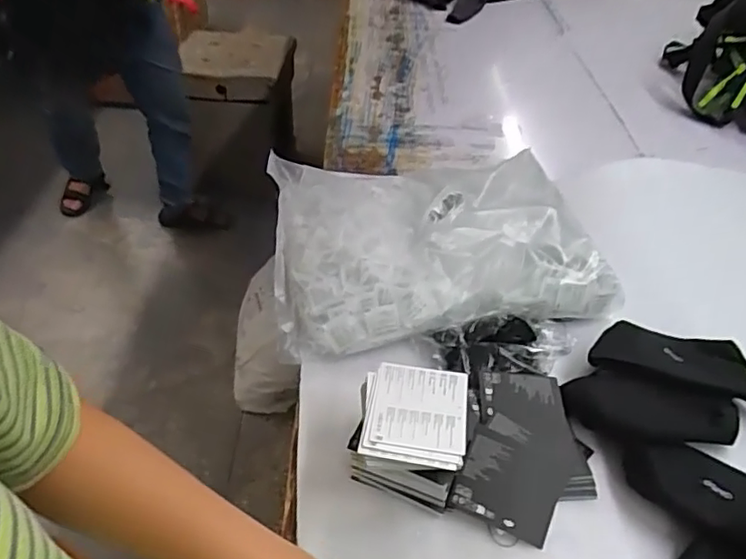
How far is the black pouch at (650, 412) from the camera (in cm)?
67.7
